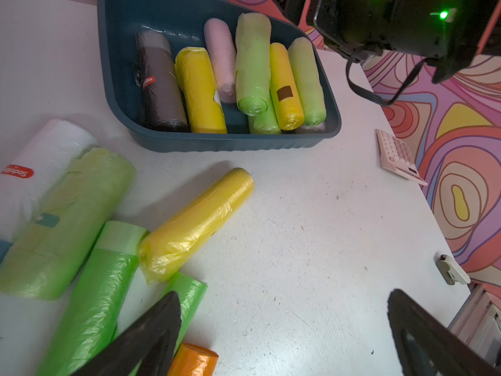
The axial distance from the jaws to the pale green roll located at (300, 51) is 14.8 inches.
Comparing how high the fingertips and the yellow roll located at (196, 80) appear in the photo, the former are lower.
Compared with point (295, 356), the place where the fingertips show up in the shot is higher.
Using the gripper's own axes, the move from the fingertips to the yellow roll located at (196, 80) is 4.9 inches left, 3.0 inches up and 11.0 inches forward.
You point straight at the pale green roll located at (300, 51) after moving 1.3 inches right and 4.6 inches up.
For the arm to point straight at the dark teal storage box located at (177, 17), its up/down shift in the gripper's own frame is 6.3 inches up.
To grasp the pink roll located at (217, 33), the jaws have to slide left.
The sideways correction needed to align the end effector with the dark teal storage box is 6.8 inches left.
